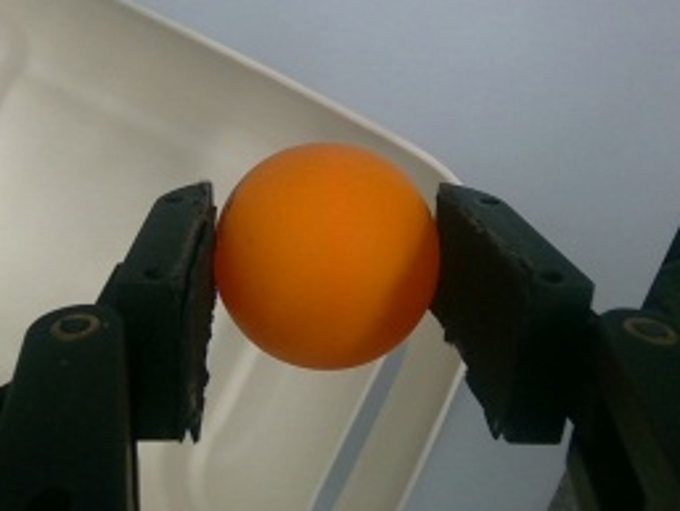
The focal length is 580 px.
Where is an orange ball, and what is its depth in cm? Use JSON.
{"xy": [326, 239], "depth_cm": 8.0}
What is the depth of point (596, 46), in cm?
29.5
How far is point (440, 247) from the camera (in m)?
0.09
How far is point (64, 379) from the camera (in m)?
0.06
